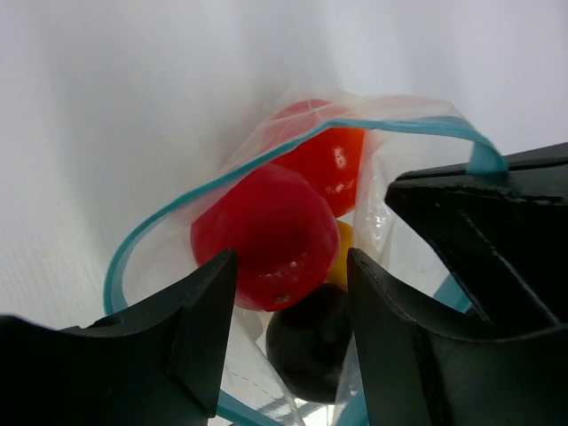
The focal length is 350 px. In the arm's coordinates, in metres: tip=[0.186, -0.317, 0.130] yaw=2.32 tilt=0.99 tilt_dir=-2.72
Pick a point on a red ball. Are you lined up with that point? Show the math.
Red ball: at (279, 225)
Going straight down, the gripper lands at: (276, 255)
Gap right in the image ≈ 0.001 m
Gap up in the image ≈ 0.014 m
Image right, in the arm's axes = (cos(yaw), sin(yaw)) = (cos(2.32), sin(2.32)) = (-0.681, 0.732)
Image up, in the arm's axes = (-sin(yaw), cos(yaw)) = (-0.732, -0.681)
Move = gap right × image right + gap up × image up = 0.001 × (-0.681, 0.732) + 0.014 × (-0.732, -0.681) = (-0.011, -0.009) m
Goal = tip + move = (0.186, -0.317) + (-0.011, -0.009) = (0.175, -0.326) m
Length of the move = √((-0.011)² + (-0.009)²) = 0.014 m
Lined up (within 0.02 m)? 0.014 < 0.02, so yes
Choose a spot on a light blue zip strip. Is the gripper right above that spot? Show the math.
Light blue zip strip: at (485, 160)
Going straight down, the gripper lands at: (276, 255)
Gap right in the image ≈ 0.043 m
Gap up in the image ≈ 0.036 m
Image right, in the arm's axes = (cos(yaw), sin(yaw)) = (cos(2.32), sin(2.32)) = (-0.681, 0.732)
Image up, in the arm's axes = (-sin(yaw), cos(yaw)) = (-0.732, -0.681)
Move = gap right × image right + gap up × image up = 0.043 × (-0.681, 0.732) + 0.036 × (-0.732, -0.681) = (-0.056, 0.007) m
Goal = tip + move = (0.186, -0.317) + (-0.056, 0.007) = (0.130, -0.310) m
Length of the move = √((-0.056)² + 0.007²) = 0.056 m
Lined up (within 0.02 m)? 0.056 ≥ 0.02, so no
